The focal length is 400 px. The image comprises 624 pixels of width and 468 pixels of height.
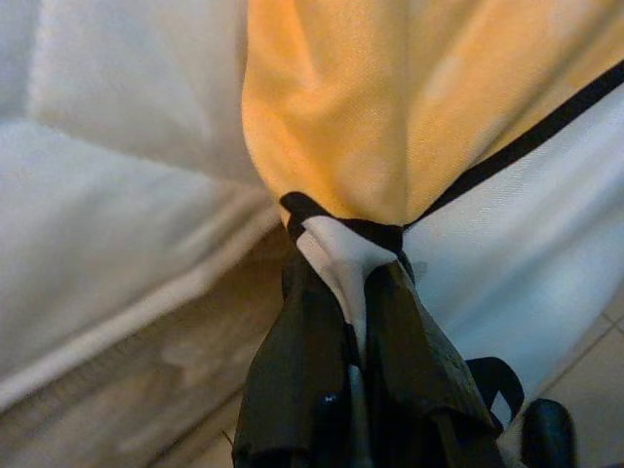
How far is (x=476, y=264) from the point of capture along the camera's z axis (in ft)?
0.345

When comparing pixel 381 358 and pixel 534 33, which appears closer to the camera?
pixel 381 358

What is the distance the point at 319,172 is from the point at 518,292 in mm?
72

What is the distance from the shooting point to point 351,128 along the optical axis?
0.081m

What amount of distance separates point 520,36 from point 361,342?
0.077 m

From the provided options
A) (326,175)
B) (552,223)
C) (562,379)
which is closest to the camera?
(326,175)

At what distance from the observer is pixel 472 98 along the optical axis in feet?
0.298

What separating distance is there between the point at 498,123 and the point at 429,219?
0.028m

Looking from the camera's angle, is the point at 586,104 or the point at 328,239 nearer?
the point at 328,239

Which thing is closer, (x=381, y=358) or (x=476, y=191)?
(x=381, y=358)

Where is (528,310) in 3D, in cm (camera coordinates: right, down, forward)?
(6.4, 2.2, 11.7)

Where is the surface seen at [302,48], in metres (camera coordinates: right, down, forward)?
(-0.002, -0.040, 0.085)

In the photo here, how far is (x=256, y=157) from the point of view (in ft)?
0.290

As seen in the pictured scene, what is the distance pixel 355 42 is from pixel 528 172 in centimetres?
5.9

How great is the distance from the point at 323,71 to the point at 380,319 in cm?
5.1

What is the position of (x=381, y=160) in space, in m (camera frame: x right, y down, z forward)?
(0.014, -0.015, 0.082)

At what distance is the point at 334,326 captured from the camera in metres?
0.065

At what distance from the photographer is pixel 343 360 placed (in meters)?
0.062

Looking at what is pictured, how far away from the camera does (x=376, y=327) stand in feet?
0.215

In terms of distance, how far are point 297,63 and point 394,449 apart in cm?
7.6

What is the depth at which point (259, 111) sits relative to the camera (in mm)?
92

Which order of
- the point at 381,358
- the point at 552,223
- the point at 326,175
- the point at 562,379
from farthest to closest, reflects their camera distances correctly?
1. the point at 562,379
2. the point at 552,223
3. the point at 326,175
4. the point at 381,358

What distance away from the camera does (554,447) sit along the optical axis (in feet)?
1.808
